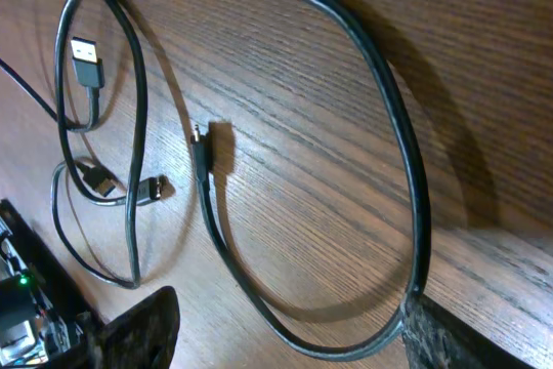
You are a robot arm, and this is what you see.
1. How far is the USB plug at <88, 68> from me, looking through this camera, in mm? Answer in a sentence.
Seen from the camera, the USB plug at <88, 68> lies at a depth of 215 mm.
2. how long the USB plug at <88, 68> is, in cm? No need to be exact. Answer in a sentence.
In the real world, the longest dimension of the USB plug at <88, 68> is about 3 cm.
